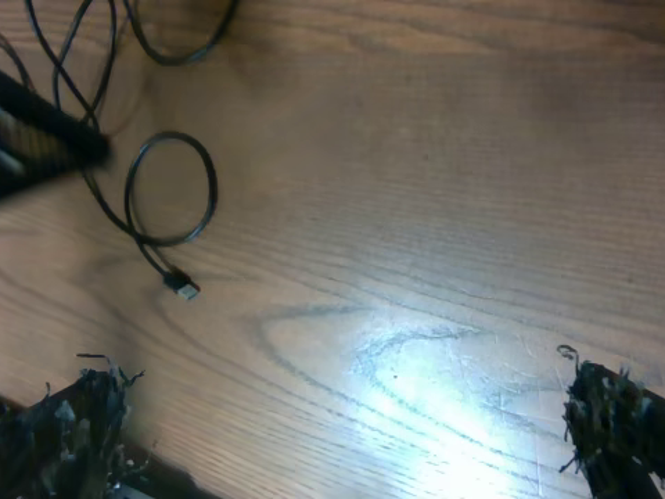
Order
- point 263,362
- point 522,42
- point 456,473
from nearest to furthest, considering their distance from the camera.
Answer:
point 522,42, point 456,473, point 263,362

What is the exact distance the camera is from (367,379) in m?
0.335

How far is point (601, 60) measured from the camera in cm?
26.3

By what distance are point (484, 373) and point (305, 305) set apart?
139mm

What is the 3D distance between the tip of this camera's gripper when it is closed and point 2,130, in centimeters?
21.2

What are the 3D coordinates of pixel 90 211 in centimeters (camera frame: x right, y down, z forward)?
(-23.7, -3.7, 44.0)

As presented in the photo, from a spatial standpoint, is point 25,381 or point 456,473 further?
point 25,381

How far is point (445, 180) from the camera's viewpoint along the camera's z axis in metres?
0.304

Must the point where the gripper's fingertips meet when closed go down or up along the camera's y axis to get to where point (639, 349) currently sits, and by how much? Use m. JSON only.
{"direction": "down", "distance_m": 0.026}

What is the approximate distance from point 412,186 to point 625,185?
12.8cm

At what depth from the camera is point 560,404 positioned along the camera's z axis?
0.284m

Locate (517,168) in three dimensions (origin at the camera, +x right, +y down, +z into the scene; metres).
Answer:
(0.118, -0.052, 0.285)

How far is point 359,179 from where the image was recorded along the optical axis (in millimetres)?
328

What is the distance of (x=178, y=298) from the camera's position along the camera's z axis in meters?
0.403

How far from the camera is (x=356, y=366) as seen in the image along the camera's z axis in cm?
33.8

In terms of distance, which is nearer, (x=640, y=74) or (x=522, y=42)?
(x=640, y=74)

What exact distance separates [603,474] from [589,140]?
235 mm

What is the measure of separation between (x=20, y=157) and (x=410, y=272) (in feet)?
0.777

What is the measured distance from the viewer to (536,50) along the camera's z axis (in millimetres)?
276

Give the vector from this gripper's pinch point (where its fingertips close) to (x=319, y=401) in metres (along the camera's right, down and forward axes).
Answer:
(-0.011, 0.084, 0.258)

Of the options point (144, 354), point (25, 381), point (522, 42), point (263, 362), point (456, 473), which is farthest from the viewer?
point (25, 381)

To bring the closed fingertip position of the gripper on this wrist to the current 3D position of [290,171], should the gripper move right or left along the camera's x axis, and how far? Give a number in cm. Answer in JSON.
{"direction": "left", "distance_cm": 3.3}

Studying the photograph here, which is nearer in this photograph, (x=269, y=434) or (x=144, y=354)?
(x=269, y=434)

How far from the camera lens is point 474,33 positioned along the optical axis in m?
0.290

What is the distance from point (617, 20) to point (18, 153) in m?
0.331

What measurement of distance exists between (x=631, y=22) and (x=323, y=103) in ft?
0.648

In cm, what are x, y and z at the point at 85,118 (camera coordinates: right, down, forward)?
(-24.0, -12.7, 43.5)
